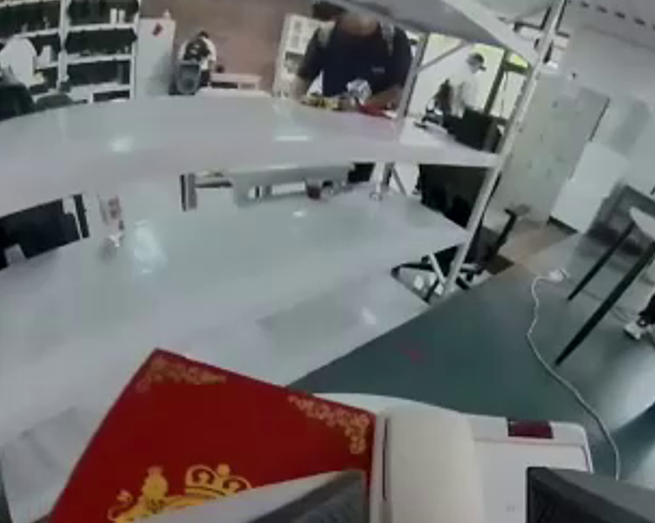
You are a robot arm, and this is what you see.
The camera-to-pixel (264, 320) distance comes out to 1.47 m.
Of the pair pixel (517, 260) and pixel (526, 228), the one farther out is pixel (526, 228).
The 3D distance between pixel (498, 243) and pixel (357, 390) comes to 1.28 m.
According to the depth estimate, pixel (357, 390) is 1.06 m from the camera.
